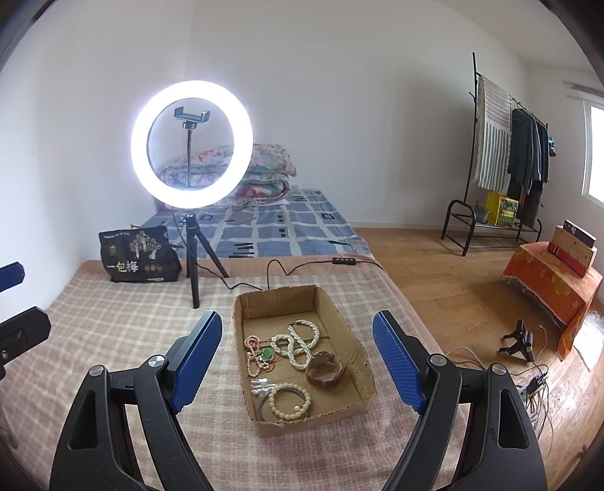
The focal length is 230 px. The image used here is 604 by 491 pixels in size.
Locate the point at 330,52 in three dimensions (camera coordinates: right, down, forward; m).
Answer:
(0.238, -1.406, 1.189)

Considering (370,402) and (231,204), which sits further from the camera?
(231,204)

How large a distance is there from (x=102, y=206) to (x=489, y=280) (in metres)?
2.135

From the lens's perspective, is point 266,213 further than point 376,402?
Yes

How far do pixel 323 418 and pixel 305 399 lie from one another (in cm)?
6.3

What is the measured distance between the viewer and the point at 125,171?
0.786 meters

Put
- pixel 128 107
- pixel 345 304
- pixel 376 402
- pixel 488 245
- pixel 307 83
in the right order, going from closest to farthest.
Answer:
pixel 376 402 → pixel 345 304 → pixel 128 107 → pixel 307 83 → pixel 488 245

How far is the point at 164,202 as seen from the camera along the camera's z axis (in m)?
0.422

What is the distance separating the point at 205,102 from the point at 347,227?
0.767 m

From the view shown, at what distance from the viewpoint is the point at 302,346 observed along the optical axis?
0.374 meters

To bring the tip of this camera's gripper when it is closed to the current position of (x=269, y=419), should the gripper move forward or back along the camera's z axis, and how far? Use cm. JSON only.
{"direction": "forward", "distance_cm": 12.6}

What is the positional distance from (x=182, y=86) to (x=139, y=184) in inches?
33.43

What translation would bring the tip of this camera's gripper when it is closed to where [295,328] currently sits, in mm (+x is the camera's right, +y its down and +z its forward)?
(-4, 109, 296)

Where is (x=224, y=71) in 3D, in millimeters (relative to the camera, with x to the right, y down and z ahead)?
(-506, -1249, 1200)

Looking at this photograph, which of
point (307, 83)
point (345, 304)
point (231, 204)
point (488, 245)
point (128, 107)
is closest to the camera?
point (345, 304)

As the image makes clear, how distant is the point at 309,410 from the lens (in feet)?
0.887

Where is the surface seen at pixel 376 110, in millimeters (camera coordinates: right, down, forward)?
(587, -1040, 1416)

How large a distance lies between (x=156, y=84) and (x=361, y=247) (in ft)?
4.470

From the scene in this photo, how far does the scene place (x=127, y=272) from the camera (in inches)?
19.87

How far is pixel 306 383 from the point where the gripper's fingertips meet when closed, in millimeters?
247

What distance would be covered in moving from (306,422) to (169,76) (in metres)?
1.708

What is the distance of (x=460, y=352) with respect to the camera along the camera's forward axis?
0.700m

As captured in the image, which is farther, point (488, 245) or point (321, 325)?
point (488, 245)

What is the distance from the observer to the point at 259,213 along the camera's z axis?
1.110 m

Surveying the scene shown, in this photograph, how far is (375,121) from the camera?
1.459 metres

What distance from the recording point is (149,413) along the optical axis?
0.046 meters

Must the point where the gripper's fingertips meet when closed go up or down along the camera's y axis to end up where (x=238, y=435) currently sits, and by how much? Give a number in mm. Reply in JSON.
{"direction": "down", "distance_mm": 211}
